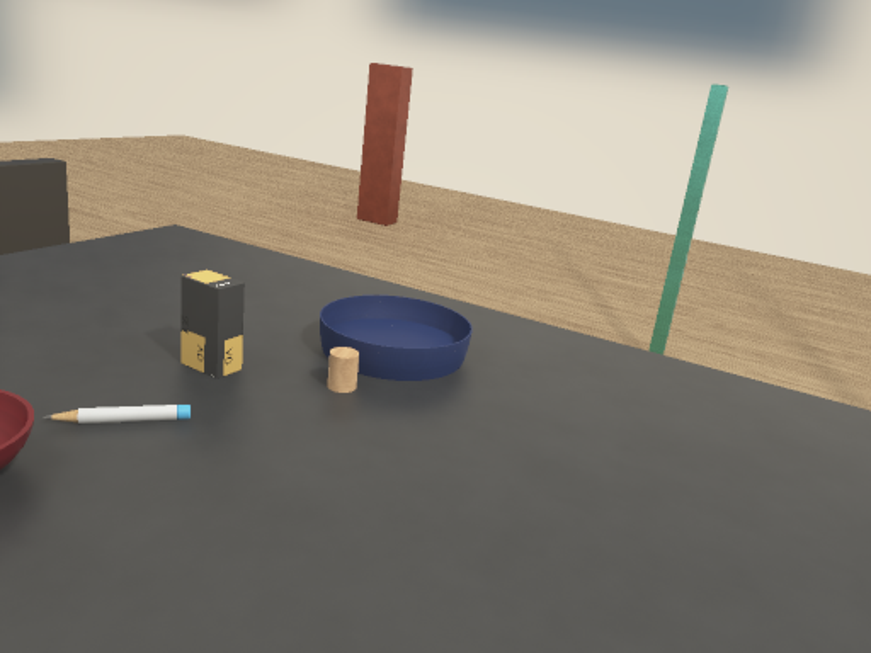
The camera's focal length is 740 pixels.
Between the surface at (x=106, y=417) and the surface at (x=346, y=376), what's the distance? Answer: ~167 mm.
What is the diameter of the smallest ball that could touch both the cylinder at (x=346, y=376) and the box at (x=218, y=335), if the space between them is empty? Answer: ~69 mm.
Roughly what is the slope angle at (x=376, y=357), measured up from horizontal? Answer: ~84 deg.
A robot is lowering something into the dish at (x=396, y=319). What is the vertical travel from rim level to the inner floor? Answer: ~22 mm.
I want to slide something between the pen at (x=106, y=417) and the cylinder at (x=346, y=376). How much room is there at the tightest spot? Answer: ~107 mm.
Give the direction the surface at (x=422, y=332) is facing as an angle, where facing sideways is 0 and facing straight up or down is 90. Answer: ~88 deg.
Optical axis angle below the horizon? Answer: ~20 deg.
